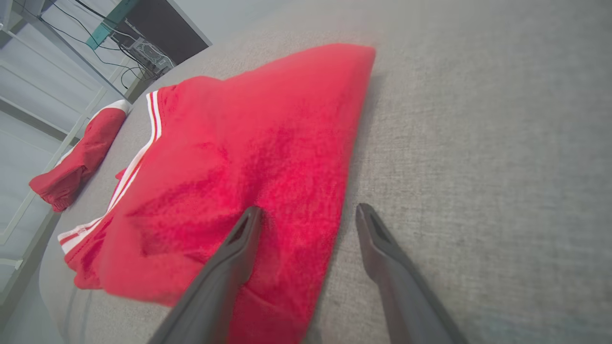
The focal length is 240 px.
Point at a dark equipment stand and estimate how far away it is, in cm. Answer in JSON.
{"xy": [419, 321], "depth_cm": 5.6}
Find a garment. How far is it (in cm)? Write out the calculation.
Position in the image: (56, 184)
Opposite edges: (43, 199), (126, 114)
Span in the image = √((126 - 43)² + (199 - 114)²) = 119 px
Real span ≈ 18.1 cm
Distance = focal length × real span / span in the image = 240 × 18.1 / 119 = 36.5 cm
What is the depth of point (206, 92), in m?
0.149
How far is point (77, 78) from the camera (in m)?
1.587
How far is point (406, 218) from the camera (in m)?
0.088
